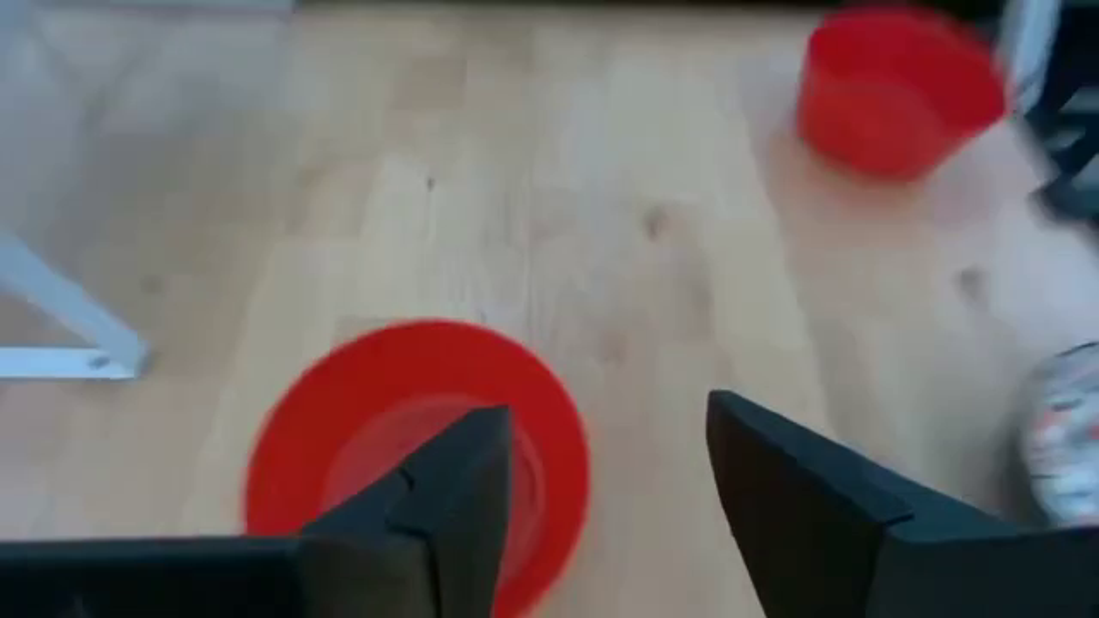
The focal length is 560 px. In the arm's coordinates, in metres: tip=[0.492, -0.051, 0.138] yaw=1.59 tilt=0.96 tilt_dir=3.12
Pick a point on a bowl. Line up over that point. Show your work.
Bowl: at (370, 387)
Going straight down, the gripper lands at: (563, 548)
Gap right in the picture ≈ -0.082 m
Gap up in the picture ≈ 0.062 m
Picture right, in the arm's axes = (cos(yaw), sin(yaw)) = (cos(1.59), sin(1.59)) = (-0.019, 1.000)
Picture up, in the arm's axes = (-sin(yaw), cos(yaw)) = (-1.000, -0.019)
Move = gap right × picture right + gap up × picture up = -0.082 × (-0.019, 1.000) + 0.062 × (-1.000, -0.019) = (-0.060, -0.083) m
Target = tip + move = (0.492, -0.051) + (-0.060, -0.083) = (0.432, -0.134) m
Distance to move = √((-0.060)² + (-0.083)²) = 0.102 m
Already lined up (within 0.02 m)? 0.102 ≥ 0.02, so no
